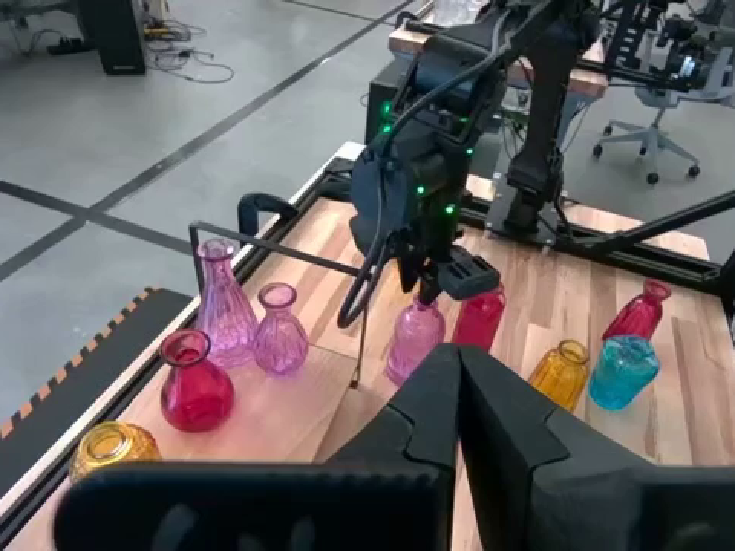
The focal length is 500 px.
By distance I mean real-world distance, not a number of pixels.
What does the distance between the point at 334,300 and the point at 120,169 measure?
2.162m

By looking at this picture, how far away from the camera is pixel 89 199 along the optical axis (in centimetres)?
228.6

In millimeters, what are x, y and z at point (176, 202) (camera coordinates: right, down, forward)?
(-851, -328, 2327)

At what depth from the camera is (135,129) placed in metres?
2.791

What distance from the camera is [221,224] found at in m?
2.239

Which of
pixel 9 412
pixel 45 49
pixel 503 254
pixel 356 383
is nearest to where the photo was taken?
pixel 356 383

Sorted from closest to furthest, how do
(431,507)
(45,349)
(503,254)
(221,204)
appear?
(431,507)
(503,254)
(45,349)
(221,204)

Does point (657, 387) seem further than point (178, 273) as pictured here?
No

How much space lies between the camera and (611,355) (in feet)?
1.906

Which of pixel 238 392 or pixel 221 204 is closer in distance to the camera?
pixel 238 392

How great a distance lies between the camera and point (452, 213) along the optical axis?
0.472m

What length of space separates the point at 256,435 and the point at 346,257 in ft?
1.162

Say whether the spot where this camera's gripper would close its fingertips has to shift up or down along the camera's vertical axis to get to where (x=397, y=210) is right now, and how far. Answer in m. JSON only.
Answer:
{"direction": "up", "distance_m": 0.073}

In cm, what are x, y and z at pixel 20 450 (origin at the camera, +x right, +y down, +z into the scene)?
(-91.9, 46.8, 140.4)

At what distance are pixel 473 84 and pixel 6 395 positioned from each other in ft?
5.558

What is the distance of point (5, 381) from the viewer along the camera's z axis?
157.8cm

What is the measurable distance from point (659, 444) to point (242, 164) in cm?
240.8

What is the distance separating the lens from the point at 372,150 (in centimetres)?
39.2

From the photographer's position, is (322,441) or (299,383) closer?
(322,441)

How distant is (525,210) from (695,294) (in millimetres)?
325

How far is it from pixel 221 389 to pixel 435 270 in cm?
24.1

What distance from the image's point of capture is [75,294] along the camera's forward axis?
1.861m

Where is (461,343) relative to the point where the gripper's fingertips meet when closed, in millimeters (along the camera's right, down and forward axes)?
(98, 66, 509)

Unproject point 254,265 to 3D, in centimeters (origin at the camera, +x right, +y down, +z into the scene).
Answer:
(-16.4, -1.5, 75.5)

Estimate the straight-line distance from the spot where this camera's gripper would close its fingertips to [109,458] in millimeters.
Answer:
371

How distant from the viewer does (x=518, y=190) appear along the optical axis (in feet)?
2.756

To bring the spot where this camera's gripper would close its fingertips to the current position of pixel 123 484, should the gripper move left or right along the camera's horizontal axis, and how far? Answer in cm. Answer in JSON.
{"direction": "left", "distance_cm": 3.8}
